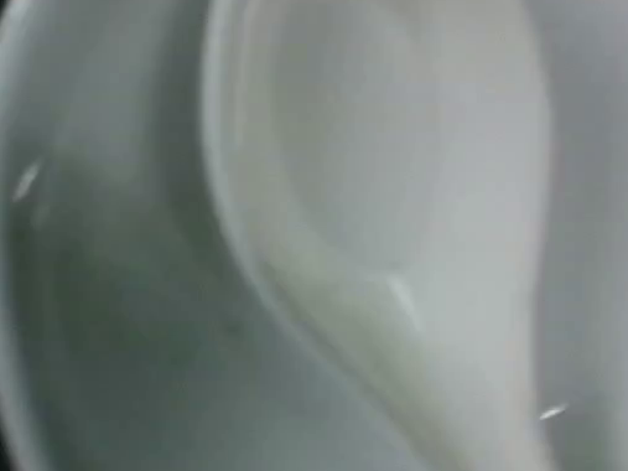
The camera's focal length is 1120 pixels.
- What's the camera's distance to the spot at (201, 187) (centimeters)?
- approximately 14.3 centimeters
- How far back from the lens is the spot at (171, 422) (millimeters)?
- approximately 153 millimeters
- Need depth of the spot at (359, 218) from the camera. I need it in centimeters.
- approximately 15.4 centimeters
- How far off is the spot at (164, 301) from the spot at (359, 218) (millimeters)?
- approximately 29 millimeters
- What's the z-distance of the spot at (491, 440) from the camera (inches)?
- approximately 6.5 inches
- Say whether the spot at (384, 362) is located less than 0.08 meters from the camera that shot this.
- no
